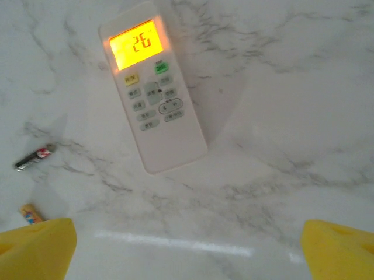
Tell me the horizontal and vertical moves to align the end effector with the remote seen at (x=153, y=87). -> Just 27 mm to the left and 35 mm up.
For the dark battery seen at (x=33, y=157), what's the left/right correction for the gripper? -> From here, 143 mm to the left.
The distance from the gripper fingertips to the coppery battery seen at (x=30, y=214) is what? -> approx 195 mm
Distance of the dark battery seen at (x=33, y=157) from the lens? -> 210 mm.
